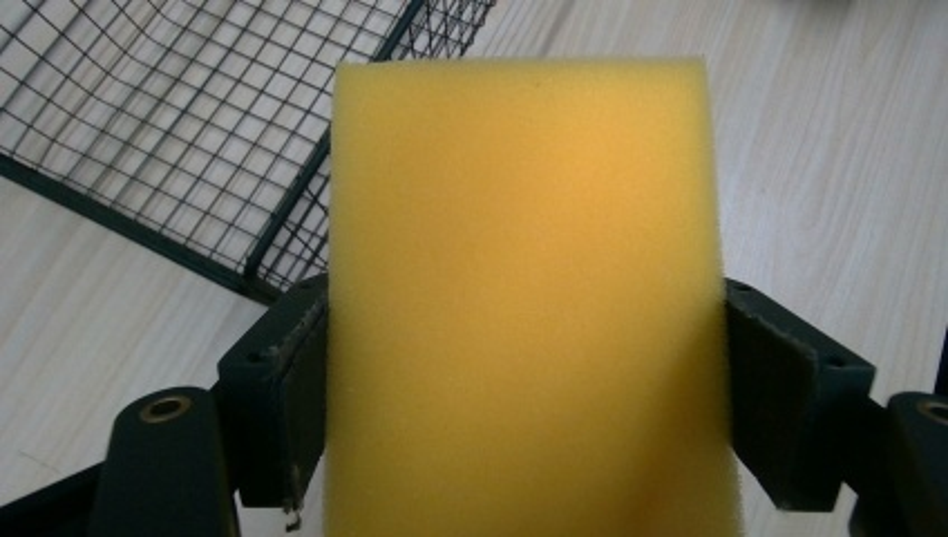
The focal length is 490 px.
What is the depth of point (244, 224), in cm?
21.6
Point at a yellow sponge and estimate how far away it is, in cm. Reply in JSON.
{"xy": [528, 397], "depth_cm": 8.0}
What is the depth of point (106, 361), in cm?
20.2
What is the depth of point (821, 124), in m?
0.24
